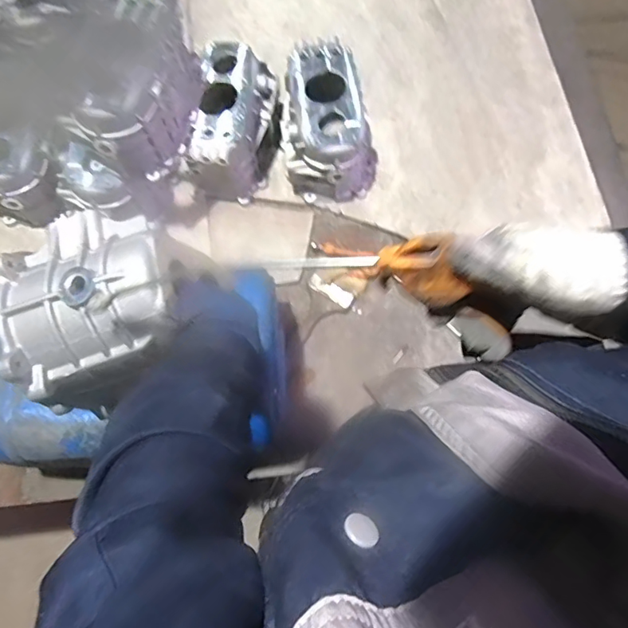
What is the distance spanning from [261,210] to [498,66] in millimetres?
626

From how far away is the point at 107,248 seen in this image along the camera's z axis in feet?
1.62

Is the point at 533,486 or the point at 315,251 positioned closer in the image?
the point at 533,486

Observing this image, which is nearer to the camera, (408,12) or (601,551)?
(601,551)

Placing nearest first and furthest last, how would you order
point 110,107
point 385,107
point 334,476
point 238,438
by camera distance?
point 334,476 < point 238,438 < point 110,107 < point 385,107

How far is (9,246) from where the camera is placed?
1031mm

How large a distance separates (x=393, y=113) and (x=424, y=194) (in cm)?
19.5

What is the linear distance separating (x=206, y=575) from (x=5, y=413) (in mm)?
619

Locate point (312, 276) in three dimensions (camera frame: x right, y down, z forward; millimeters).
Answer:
(-4, -71, 993)

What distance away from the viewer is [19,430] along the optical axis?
2.294 ft

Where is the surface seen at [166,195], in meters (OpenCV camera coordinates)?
(-0.296, -0.238, 1.044)

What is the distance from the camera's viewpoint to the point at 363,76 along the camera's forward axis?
1.16 m

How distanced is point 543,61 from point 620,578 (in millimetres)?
1282

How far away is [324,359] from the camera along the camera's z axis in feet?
3.15

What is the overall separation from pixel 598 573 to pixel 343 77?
0.96 metres

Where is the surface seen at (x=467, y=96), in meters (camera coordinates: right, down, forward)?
(0.332, -0.472, 1.124)

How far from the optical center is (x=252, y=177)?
1.04 meters

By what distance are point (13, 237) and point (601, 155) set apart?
1.23m

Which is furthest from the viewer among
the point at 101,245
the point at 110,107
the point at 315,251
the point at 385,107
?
the point at 385,107

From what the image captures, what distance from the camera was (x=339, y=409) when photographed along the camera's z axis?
0.94 metres

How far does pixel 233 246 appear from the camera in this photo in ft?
3.37

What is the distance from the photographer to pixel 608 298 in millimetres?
304

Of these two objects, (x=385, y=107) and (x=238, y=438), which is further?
(x=385, y=107)
